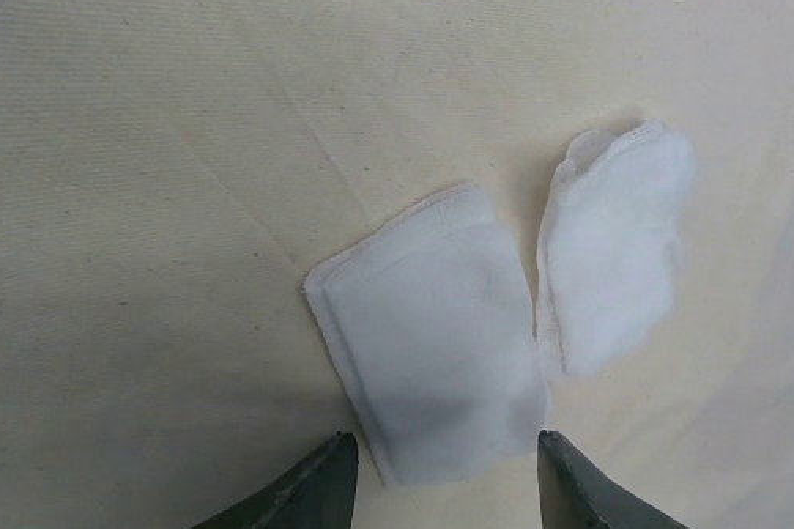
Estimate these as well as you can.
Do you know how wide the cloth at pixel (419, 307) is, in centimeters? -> about 5.2 centimeters
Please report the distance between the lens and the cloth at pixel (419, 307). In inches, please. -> about 5.6 inches
